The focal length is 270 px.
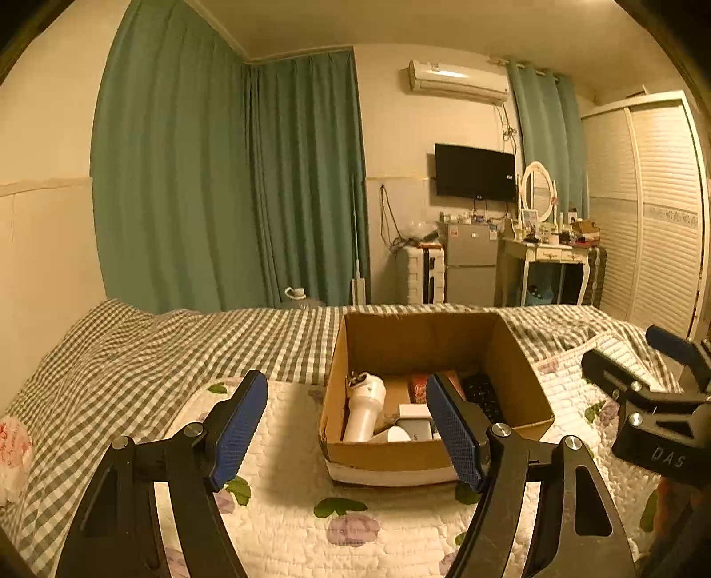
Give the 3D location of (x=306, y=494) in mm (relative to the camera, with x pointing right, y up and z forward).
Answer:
(-39, -196, 232)

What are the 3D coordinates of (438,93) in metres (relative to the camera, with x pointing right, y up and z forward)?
(0.782, 1.752, 1.671)

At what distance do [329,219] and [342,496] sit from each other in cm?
213.1

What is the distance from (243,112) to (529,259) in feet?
8.299

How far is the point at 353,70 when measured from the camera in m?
1.691

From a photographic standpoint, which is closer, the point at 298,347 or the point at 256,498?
the point at 256,498

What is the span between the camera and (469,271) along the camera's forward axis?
1772 mm

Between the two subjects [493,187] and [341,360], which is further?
[493,187]

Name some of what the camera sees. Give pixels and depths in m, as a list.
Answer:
- white bottle (365, 407): 0.306 m
- cardboard box (511, 356): 0.286 m

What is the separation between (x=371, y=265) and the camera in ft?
7.342

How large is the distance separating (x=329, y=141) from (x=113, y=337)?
2.085 meters

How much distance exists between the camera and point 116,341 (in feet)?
1.540

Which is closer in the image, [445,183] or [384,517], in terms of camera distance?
[384,517]

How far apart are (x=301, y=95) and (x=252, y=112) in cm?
44.7

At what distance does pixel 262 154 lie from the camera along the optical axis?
198.7cm

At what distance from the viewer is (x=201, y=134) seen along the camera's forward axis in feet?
4.041

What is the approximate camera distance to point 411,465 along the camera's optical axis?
0.662 ft

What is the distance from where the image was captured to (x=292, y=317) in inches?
22.79
